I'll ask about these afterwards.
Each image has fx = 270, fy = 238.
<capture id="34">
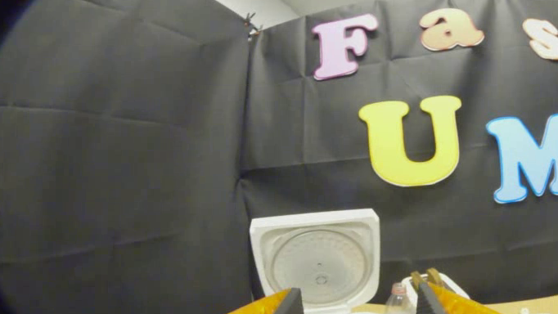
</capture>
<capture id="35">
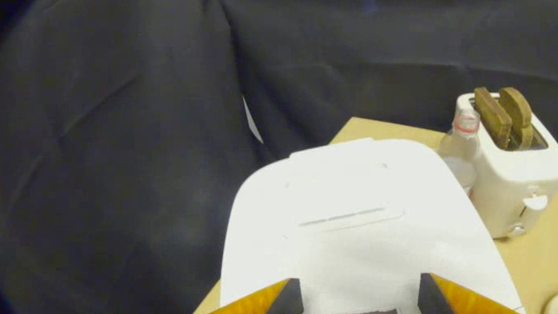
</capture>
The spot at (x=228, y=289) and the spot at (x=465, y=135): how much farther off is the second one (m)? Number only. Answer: 0.047
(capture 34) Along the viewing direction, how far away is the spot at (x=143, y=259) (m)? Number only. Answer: 0.707
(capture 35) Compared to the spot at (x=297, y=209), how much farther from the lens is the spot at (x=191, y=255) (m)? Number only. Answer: 0.551
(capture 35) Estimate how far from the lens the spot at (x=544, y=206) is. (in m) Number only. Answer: 0.211
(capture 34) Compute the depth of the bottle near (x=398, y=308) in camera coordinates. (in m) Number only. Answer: 0.440
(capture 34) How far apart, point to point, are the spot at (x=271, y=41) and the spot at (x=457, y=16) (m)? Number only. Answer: 0.911
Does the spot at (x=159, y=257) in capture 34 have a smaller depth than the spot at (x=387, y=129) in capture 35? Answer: No.
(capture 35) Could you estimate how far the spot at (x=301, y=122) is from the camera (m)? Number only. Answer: 0.816
